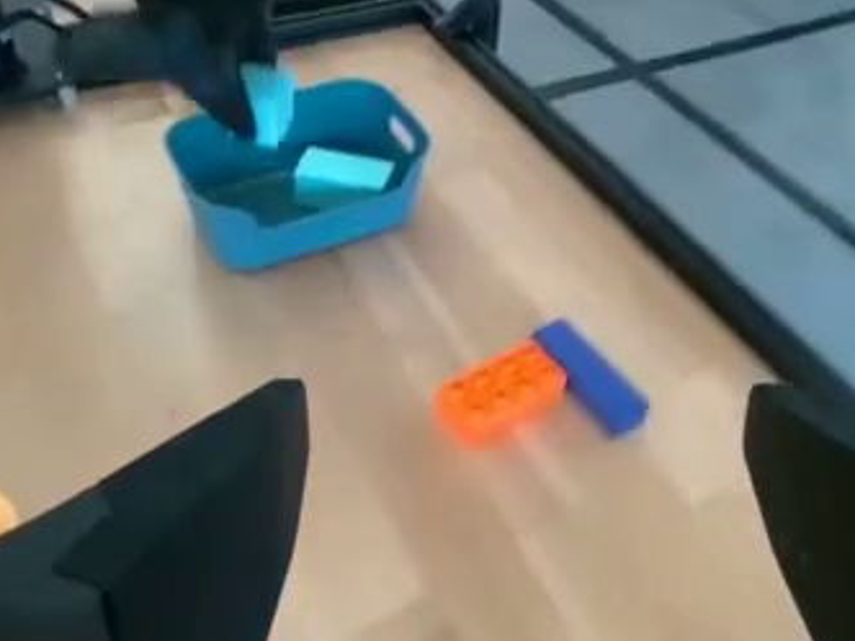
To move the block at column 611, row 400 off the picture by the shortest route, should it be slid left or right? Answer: Right
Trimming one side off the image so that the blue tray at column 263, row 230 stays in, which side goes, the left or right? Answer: Right
